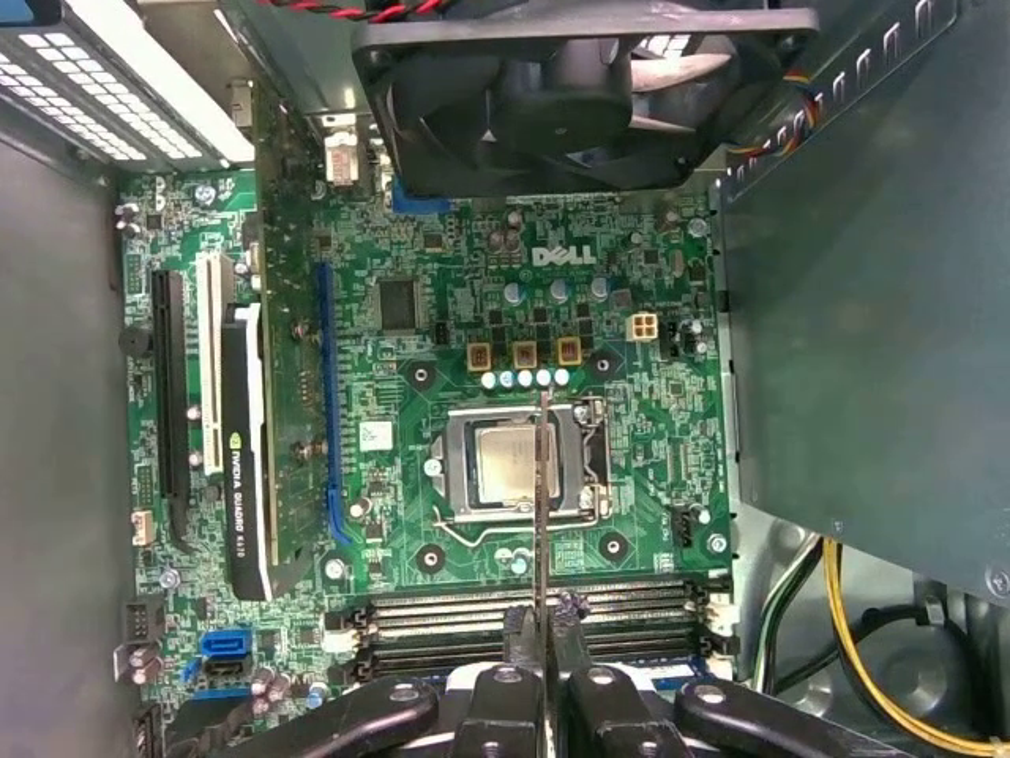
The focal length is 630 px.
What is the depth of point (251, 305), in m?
0.19
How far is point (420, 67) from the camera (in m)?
0.14
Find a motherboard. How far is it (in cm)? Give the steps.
Location: (344, 354)
Edges: (130, 414), (721, 414)
Apparent span = 721 - 130 = 591 px
Actual span ≈ 24.3 cm
Depth = focal length × actual span / apparent span = 630 × 24.3 / 591 = 25.9 cm
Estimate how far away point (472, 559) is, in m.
0.26
